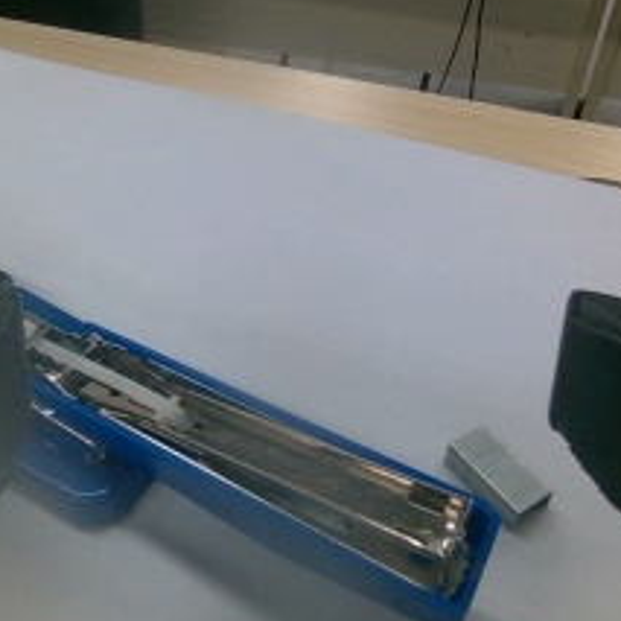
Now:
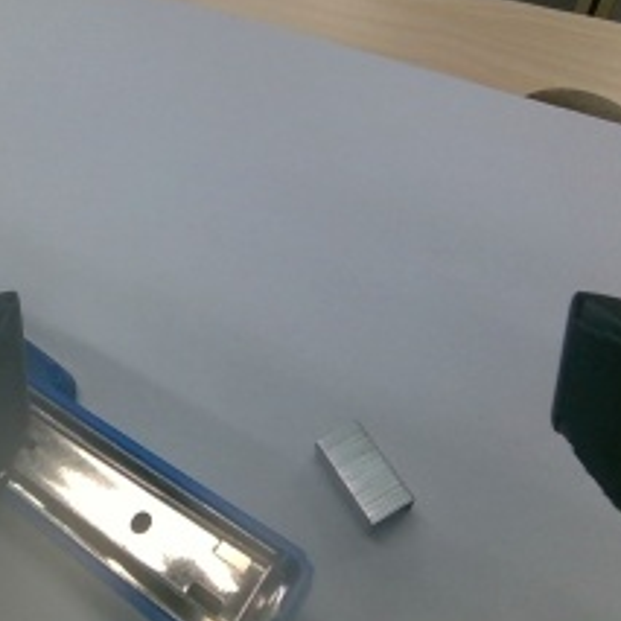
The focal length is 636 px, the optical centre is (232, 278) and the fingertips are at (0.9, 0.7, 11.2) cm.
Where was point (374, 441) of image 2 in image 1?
[504, 442]
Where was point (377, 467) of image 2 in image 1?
[512, 464]
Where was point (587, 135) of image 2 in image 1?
[607, 201]
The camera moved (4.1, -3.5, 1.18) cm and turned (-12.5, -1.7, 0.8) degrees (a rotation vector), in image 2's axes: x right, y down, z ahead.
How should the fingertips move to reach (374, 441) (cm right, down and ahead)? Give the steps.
Match in image 1: (504, 442)
Lens distortion: small
Corrected for the turn = (504, 442) rotated by (12.5, 1.7, -0.8) degrees = (519, 297)
Disparity in x = 519 - 374 = 145 px
Pixels from centre = 519 - 232 = 287 px
Depth = (focal length * move right - pixels from centre * move ahead) / disparity = (636 * 4.1 - 287 * 1.18) / 145 = (2607.6 - 338.66) / 145 = 2268.94 / 145 = 15.6 cm
Right of the camera = (x - centre x) * depth / focal length = (374 - 232) * 15.6 / 636 = 3.5 cm
Down from the camera = (y - centre y) * depth / focal length = (441 - 278) * 15.6 / 636 = 4.0 cm
From the fingertips = (right, down, depth) - fingertips = (3.5, 4.0, 15.6) - (0.9, 0.7, 11.2) = (2.6, 3.3, 4.4) cm
Between the fingers? no
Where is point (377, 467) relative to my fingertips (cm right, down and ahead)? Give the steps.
Match in image 1: (512, 464)
Lens distortion: small
Corrected for the turn = (512, 464) rotated by (12.5, 1.7, -0.8) degrees = (525, 318)
Disparity in y = 318 - 467 = -149 px
Pixels from centre = 318 - 278 = 40 px
Depth = (focal length * move down - pixels from centre * move ahead) / disparity = (636 * (-3.5) - 40 * 1.18) / (-149) = (-2226 - 47.2) / (-149) = -2273.2 / (-149) = 15.3 cm
Right of the camera = (x - centre x) * depth / focal length = (377 - 232) * 15.3 / 636 = 3.5 cm
Down from the camera = (y - centre y) * depth / focal length = (467 - 278) * 15.3 / 636 = 4.5 cm
From the fingertips = (right, down, depth) - fingertips = (3.5, 4.5, 15.3) - (0.9, 0.7, 11.2) = (2.6, 3.8, 4.1) cm
Between the fingers? no
